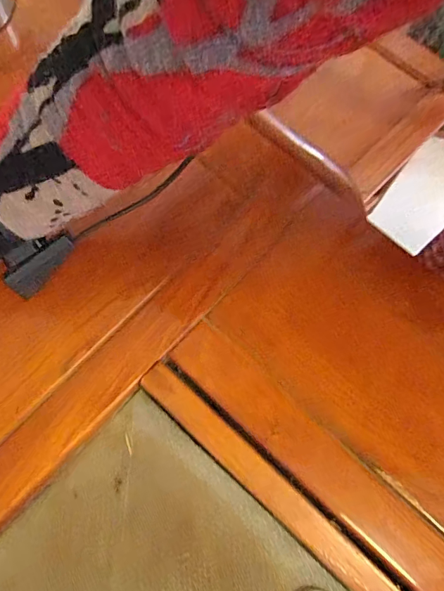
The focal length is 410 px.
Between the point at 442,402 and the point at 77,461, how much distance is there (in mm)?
347

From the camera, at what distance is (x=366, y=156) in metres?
0.86

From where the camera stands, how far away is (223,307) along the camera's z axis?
15.31 inches

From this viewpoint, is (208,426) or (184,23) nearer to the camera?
(184,23)

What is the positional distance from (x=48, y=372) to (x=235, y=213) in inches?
9.36

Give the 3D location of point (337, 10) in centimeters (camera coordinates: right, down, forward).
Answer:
(4.3, -10.7, 18.9)

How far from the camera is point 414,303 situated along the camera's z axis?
413mm

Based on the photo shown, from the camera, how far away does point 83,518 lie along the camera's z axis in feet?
1.10

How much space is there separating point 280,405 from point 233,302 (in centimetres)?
10.5

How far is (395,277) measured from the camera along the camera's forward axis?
1.385 ft

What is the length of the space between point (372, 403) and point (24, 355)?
1.061 ft

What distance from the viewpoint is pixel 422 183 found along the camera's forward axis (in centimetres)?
146.4

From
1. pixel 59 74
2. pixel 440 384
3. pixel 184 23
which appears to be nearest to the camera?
pixel 184 23

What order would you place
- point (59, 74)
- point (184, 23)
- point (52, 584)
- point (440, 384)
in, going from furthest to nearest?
point (440, 384) → point (52, 584) → point (59, 74) → point (184, 23)

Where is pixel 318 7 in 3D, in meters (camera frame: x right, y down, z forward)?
(0.036, -0.109, 0.189)

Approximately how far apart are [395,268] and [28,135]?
0.34m

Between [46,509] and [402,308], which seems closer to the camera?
[46,509]

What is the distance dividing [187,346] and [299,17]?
0.814 ft

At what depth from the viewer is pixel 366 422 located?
36.7cm

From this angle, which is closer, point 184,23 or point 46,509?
point 184,23

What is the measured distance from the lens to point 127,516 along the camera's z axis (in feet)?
1.12

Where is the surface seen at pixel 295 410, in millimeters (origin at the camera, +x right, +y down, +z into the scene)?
(64, 108, 359)

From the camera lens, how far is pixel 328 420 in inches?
14.19
